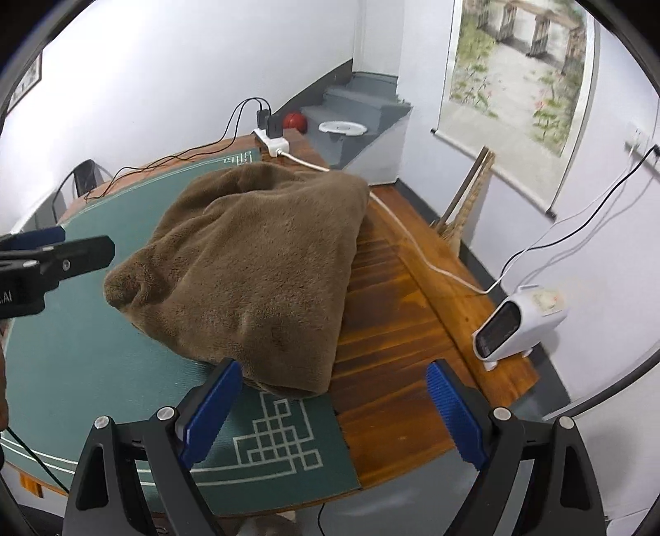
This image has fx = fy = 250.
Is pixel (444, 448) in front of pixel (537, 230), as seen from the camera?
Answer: Yes
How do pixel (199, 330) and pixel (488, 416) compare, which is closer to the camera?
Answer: pixel (488, 416)
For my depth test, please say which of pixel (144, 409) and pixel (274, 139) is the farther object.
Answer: pixel (274, 139)
